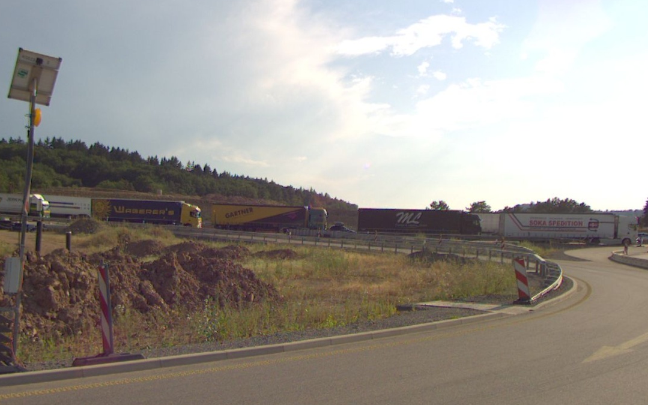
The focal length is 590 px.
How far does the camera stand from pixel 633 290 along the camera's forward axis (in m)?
20.6

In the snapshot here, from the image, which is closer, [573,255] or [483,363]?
[483,363]

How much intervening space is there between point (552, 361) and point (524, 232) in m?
76.1

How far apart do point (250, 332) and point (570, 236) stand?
3017 inches

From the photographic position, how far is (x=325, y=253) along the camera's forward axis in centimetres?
3637

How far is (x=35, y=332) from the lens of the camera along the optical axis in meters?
9.88

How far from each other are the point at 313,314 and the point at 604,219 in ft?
256

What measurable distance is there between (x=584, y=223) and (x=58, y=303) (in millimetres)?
81847

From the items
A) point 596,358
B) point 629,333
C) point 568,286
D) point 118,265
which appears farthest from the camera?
point 568,286

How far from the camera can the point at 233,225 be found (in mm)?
72271

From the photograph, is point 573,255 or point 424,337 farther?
point 573,255

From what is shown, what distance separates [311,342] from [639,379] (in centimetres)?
414

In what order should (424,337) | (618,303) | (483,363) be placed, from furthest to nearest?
(618,303) → (424,337) → (483,363)

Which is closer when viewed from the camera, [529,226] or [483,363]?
[483,363]

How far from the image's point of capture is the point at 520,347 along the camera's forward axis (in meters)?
9.14

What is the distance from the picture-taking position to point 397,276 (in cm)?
2625

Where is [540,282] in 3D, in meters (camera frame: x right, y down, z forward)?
(7.69, 2.83, 22.33)

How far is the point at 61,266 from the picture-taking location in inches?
461

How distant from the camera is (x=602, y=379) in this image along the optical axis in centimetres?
715

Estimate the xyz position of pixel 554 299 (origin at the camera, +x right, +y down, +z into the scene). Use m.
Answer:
(6.32, 2.61, 17.29)

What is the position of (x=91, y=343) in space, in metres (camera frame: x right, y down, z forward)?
(-3.35, 1.94, 8.07)

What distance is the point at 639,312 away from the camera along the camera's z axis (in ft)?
47.2

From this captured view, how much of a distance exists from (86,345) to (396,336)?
5159 millimetres
